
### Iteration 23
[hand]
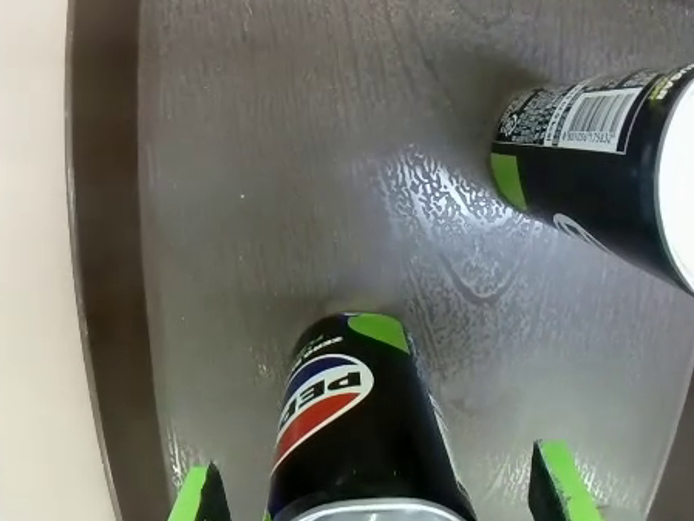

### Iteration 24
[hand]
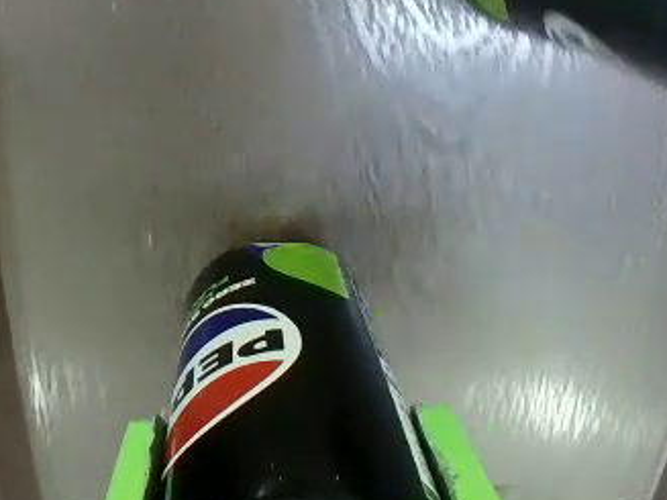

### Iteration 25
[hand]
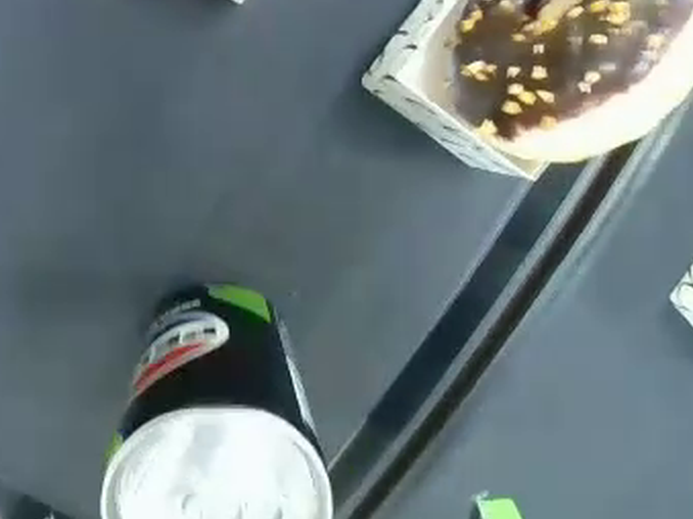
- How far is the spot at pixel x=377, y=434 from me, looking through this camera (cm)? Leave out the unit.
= 28.3
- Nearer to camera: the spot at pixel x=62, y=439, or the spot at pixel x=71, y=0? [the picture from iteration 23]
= spot at pixel x=71, y=0
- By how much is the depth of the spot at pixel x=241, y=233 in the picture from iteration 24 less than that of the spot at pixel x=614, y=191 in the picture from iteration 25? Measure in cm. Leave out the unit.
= 5.9
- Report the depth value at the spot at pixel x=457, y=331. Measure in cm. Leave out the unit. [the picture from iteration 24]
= 24.1
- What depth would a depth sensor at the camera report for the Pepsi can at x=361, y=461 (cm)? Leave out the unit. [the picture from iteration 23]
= 11.8
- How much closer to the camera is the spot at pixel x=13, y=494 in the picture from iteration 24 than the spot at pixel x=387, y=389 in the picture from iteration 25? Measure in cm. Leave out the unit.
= 4.0
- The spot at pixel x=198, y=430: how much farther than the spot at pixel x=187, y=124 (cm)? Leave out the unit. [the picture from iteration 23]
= 3.0
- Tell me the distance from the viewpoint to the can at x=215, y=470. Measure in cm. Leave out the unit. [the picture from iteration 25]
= 15.3
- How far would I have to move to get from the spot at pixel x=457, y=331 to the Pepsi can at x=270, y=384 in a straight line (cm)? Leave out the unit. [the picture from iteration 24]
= 12.5
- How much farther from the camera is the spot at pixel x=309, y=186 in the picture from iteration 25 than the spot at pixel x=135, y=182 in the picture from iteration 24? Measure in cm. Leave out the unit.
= 5.0
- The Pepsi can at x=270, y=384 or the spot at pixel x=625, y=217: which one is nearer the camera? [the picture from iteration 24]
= Pepsi can at x=270, y=384
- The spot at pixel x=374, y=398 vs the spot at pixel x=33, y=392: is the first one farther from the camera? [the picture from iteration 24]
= no
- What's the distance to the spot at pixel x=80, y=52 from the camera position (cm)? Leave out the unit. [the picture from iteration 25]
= 23.3
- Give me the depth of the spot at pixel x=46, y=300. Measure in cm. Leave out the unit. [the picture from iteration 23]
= 21.4
